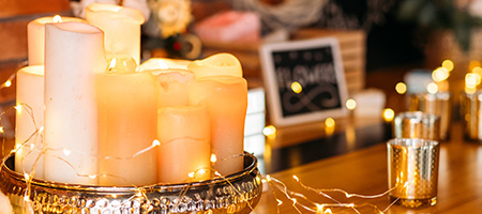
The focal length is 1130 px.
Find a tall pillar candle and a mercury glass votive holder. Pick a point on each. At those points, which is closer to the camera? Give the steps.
Tall pillar candle: at (72, 102), depth ≈ 121.6 cm
Mercury glass votive holder: at (412, 171), depth ≈ 149.7 cm
Compare the depths: 121.6 < 149.7
Closer to the camera: tall pillar candle
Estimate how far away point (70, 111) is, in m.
1.22
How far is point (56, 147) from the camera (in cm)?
122.8
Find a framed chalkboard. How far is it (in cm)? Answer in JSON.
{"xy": [303, 80], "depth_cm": 225.8}
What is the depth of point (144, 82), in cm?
121.6
